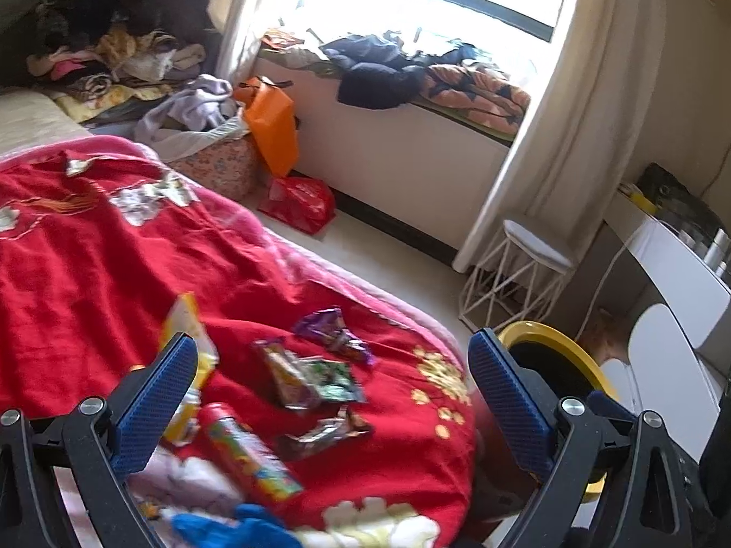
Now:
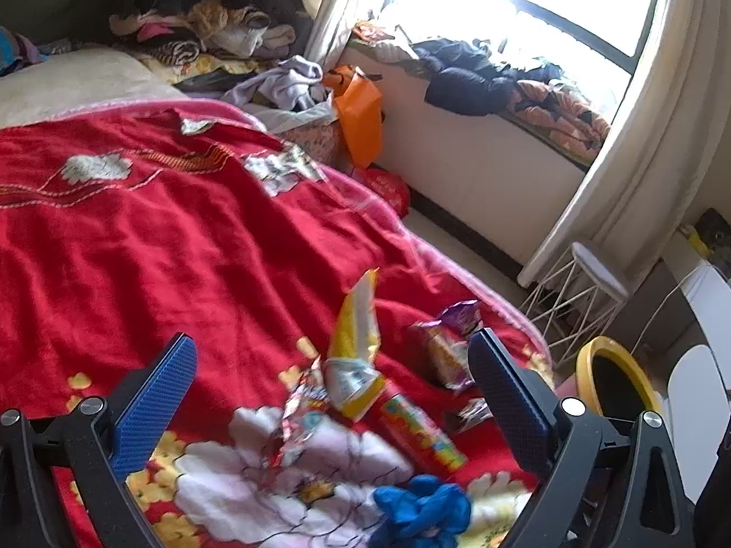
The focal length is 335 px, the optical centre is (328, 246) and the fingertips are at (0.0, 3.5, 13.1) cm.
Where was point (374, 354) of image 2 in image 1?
[204, 377]
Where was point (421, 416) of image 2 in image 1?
[248, 441]
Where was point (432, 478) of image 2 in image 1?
[257, 508]
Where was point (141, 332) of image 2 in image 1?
[8, 370]
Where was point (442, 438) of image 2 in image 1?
[270, 464]
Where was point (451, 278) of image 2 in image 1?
[315, 284]
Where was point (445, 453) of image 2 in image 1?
[268, 482]
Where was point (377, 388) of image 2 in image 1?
[186, 413]
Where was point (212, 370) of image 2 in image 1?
[55, 399]
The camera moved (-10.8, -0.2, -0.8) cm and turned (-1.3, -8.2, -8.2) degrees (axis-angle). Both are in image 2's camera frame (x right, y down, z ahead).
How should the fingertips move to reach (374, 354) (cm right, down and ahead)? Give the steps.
Same point in image 1: (204, 377)
Lens distortion: too large to triangulate
Estimated depth ≈ 24.5 cm
Right of the camera ≈ 3.5 cm
Down from the camera ≈ 8.3 cm
Offset = (right, down, depth) - fingertips = (3.5, 8.3, 24.5) - (0.0, 3.5, 13.1) = (3.5, 4.8, 11.4) cm
Between the fingers? no
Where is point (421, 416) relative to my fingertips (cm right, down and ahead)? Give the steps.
Same point in image 1: (248, 441)
Lens distortion: too large to triangulate
Estimated depth ≈ 20.5 cm
Right of the camera ≈ 6.5 cm
Down from the camera ≈ 11.9 cm
Offset = (right, down, depth) - fingertips = (6.5, 11.9, 20.5) - (0.0, 3.5, 13.1) = (6.5, 8.4, 7.4) cm
Between the fingers? no
